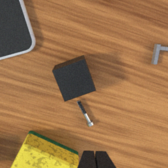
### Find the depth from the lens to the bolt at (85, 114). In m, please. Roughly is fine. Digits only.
0.23

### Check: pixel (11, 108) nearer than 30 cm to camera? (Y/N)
Y

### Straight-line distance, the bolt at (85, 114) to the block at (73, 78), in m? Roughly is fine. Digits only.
0.05

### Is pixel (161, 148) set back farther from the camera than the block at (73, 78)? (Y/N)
Y

